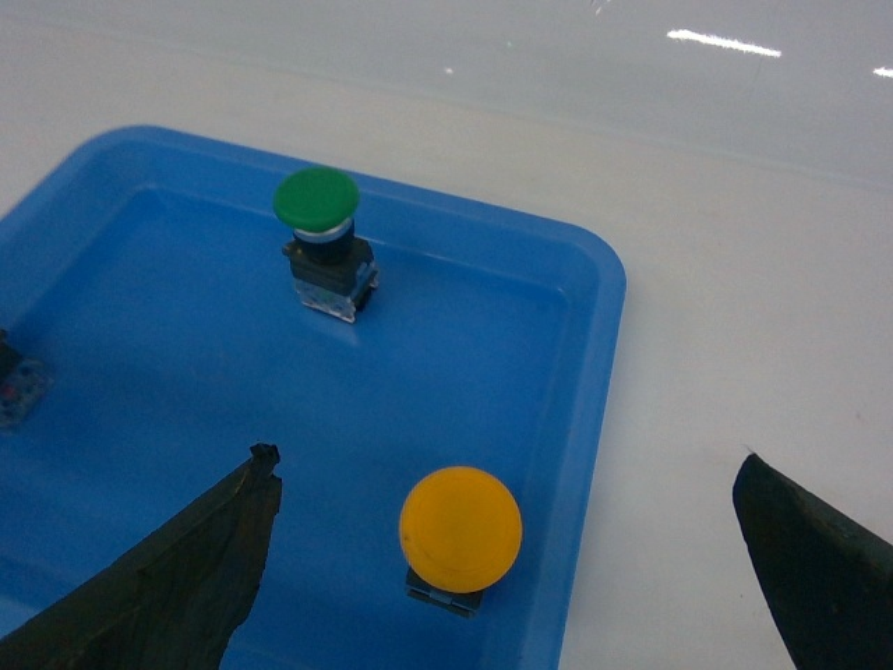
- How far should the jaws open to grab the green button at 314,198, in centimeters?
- 3.6 cm
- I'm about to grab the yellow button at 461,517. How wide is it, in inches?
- 1.5 in
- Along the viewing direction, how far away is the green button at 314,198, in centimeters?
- 24.7 cm
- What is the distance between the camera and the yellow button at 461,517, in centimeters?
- 17.6 cm
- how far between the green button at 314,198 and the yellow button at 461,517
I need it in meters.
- 0.152 m
